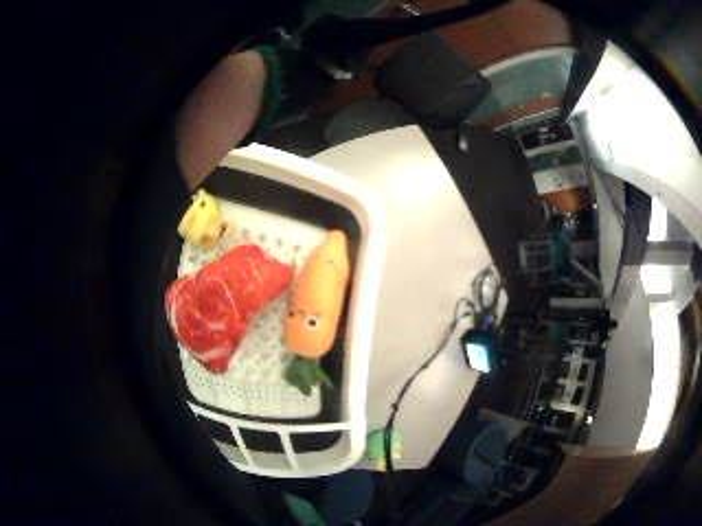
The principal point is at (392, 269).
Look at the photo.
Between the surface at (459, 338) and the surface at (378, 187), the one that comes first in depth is the surface at (378, 187).
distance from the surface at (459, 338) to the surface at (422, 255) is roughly 10.9 in
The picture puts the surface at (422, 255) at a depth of 15.8 in.
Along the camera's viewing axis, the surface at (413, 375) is 14.3 in out.
